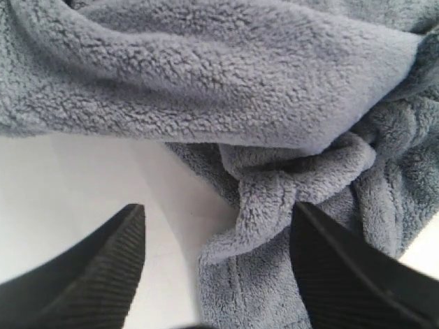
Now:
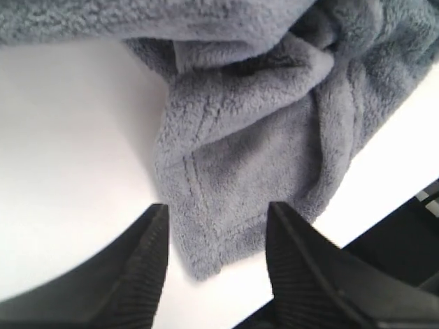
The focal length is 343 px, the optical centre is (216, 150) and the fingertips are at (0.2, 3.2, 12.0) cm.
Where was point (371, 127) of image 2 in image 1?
[410, 229]
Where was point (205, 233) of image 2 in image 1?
out of view
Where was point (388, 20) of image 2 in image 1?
[421, 125]
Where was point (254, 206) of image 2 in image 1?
[294, 309]
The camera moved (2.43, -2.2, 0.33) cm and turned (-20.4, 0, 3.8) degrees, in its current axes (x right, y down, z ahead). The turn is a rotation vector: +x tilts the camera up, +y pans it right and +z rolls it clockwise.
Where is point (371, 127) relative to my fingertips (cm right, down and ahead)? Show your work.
In image 1: (410, 229)
Lens distortion: small
Corrected for the turn = (410, 229) rotated by (20.4, 0, -3.8) degrees = (409, 92)
Disparity in x = 409 − 371 = 38 px
Pixels from centre = 409 − 216 = 193 px
Depth = (focal length × move right − pixels from centre × move ahead) ÷ disparity = (343 × 2.43 − 193 × 0.33) ÷ 38 = (833.49 − 63.69) ÷ 38 = 769.8 ÷ 38 = 20.3 cm
Right of the camera = (x − centre x) × depth ÷ focal length = (371 − 216) × 20.3 ÷ 343 = 9.2 cm
Down from the camera = (y − centre y) × depth ÷ focal length = (127 − 150) × 20.3 ÷ 343 = -1.4 cm
Offset = (right, down, depth) − fingertips = (9.2, -1.4, 20.3) − (0.2, 3.2, 12.0) = (9.0, -4.6, 8.3) cm
Is that point where the fingertips would close? no
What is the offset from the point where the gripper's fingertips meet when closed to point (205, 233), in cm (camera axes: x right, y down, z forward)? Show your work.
In image 1: out of view, so can't triangulate
Estimated depth ≈ 20.4 cm
Right of the camera = (x − centre x) × depth ÷ focal length = (205 − 216) × 20.4 ÷ 343 = -0.7 cm
Down from the camera = (y − centre y) × depth ÷ focal length = (233 − 150) × 20.4 ÷ 343 = 4.9 cm
Offset = (right, down, depth) − fingertips = (-0.7, 4.9, 20.4) − (0.2, 3.2, 12.0) = (-0.9, 1.7, 8.4) cm
Is that point where the fingertips would close? no
